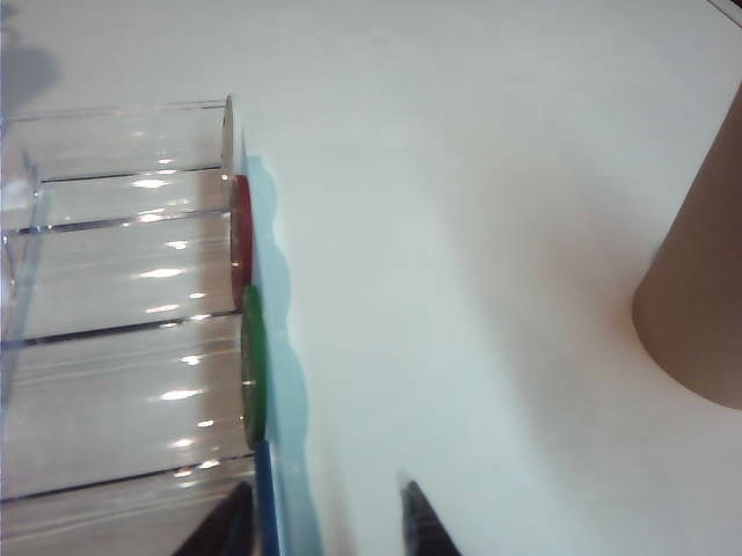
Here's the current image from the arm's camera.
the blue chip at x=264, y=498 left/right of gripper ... Left.
